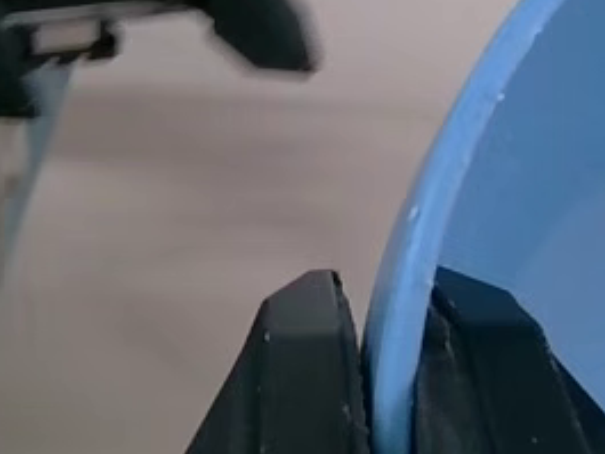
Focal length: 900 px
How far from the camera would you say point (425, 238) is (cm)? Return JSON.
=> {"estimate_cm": 7.6}
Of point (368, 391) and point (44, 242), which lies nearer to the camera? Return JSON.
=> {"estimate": "point (368, 391)"}
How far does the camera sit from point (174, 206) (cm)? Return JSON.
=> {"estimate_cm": 39.3}
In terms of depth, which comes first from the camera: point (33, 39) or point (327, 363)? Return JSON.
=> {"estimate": "point (327, 363)"}
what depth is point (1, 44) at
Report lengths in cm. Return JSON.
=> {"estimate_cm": 22.1}
